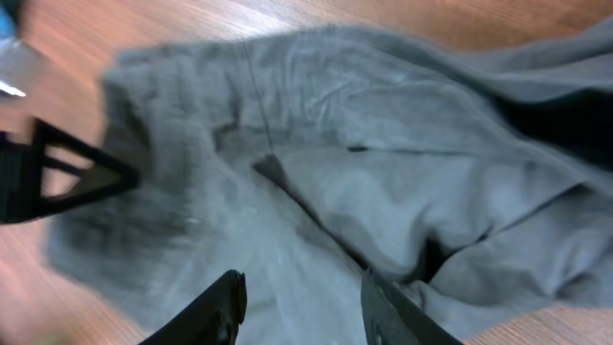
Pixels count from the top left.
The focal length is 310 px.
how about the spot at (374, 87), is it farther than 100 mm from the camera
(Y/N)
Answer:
Y
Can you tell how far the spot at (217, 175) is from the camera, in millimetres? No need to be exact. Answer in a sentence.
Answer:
The spot at (217, 175) has a depth from the camera of 270 mm.
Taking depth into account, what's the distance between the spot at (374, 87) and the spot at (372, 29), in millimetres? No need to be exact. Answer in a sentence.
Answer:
The distance of the spot at (374, 87) from the spot at (372, 29) is about 45 mm.
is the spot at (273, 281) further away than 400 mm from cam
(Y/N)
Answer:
N
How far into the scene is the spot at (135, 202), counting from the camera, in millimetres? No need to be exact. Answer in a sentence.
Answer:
The z-distance from the camera to the spot at (135, 202) is 282 mm.
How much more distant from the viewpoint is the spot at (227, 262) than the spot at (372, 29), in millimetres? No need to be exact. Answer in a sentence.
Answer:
Taking the spot at (372, 29) as the reference, the spot at (227, 262) is farther away by 38 mm.
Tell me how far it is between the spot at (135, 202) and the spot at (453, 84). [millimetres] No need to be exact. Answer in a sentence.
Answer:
The spot at (453, 84) lies at a distance from the spot at (135, 202) of about 275 mm.
